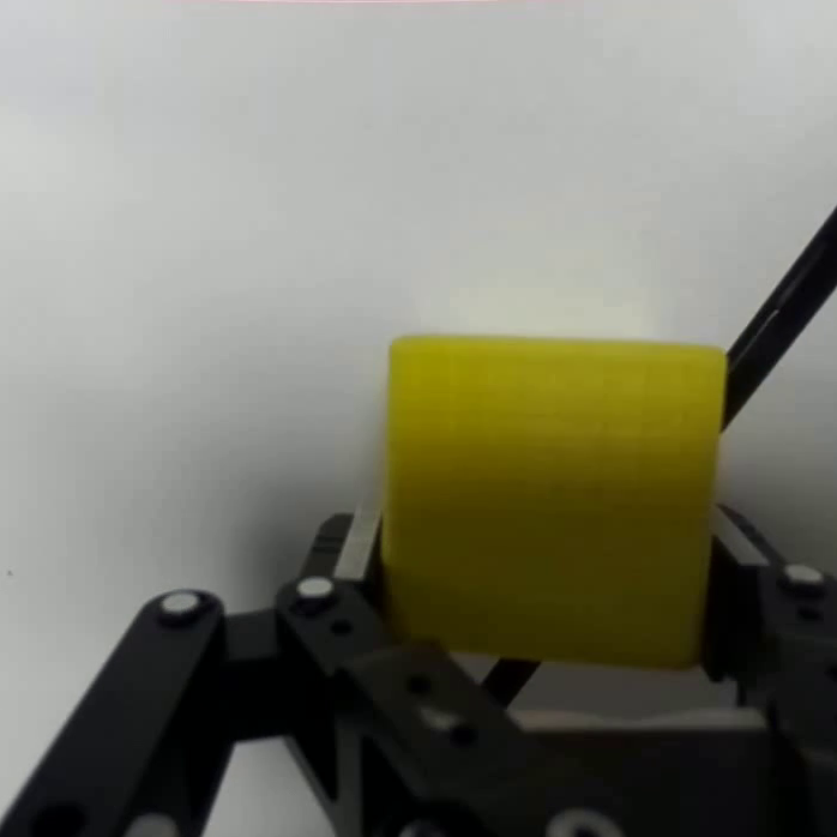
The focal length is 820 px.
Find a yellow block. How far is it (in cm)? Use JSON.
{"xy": [551, 429], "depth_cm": 13.4}
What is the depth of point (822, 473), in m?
0.160
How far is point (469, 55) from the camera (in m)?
0.166
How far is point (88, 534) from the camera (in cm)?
21.9
